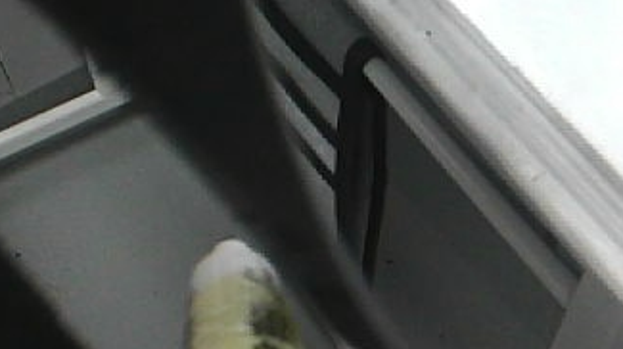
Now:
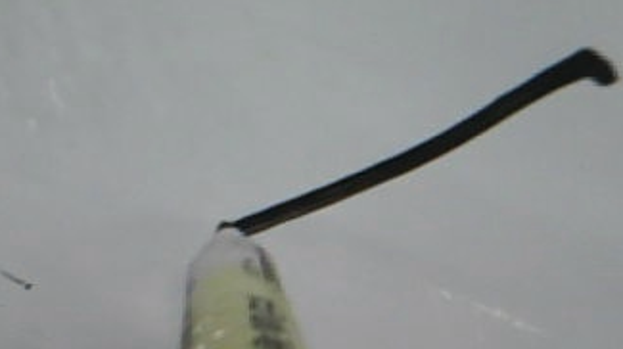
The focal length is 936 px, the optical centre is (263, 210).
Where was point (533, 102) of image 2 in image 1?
out of view
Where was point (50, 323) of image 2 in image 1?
out of view
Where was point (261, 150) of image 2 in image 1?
out of view
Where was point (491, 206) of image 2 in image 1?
out of view
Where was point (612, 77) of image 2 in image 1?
out of view
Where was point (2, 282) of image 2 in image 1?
out of view
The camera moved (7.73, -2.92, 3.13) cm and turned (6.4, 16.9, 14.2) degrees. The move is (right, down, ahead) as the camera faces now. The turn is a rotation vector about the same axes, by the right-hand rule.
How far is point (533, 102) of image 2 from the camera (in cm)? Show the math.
Match in image 1: out of view, so can't triangulate
Depth by eye ≈ 15.5 cm
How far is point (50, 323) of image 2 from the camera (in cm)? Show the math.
Match in image 1: out of view, so can't triangulate
Depth by eye ≈ 19.4 cm
